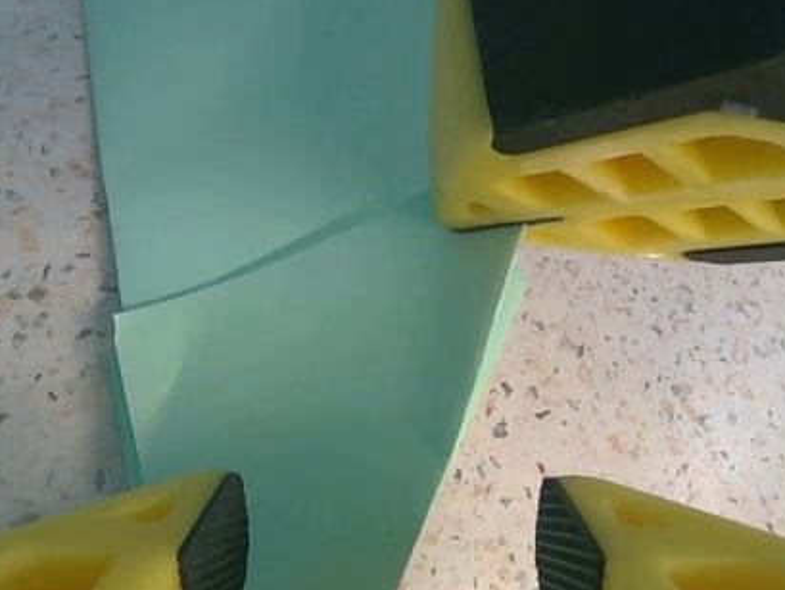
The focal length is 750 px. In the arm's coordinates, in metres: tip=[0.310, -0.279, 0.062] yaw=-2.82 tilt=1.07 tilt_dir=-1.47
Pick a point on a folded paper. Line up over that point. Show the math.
Folded paper: pixel (286, 260)
Going straight down, the gripper lands at: (287, 567)
Error right in the image ≈ -0.006 m
Error up in the image ≈ 0.061 m
Image right, in the arm's axes = (cos(yaw), sin(yaw)) = (cos(-2.82), sin(-2.82)) = (-0.949, -0.316)
Image up, in the arm's axes = (-sin(yaw), cos(yaw)) = (0.316, -0.949)
Move = error right * image right + error up * image up = -0.006 * (-0.949, -0.316) + 0.061 * (0.316, -0.949) = (0.025, -0.056) m
Goal = tip + move = (0.310, -0.279) + (0.025, -0.056) = (0.335, -0.335) m
Length of the move = sqrt(0.025^2 + (-0.056)^2) = 0.061 m
Lined up before moving (within 0.02 m)? 0.061 >= 0.02, so no
